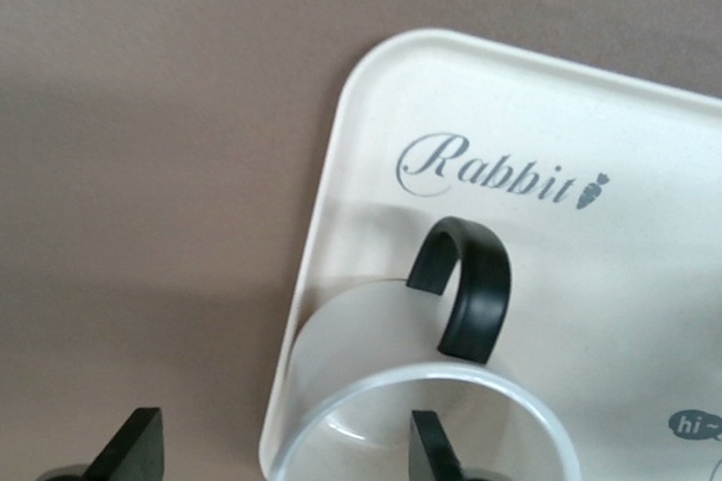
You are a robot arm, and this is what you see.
Q1. Would the tray at column 613, row 181 be right of centre in a horizontally flipped copy of this image?
1. yes 2. no
A1. 2

Q2. Seen from the wrist camera, if the gripper carried a box over to the thin black handle, which way would the gripper move, left or right?
1. right 2. left
A2. 1

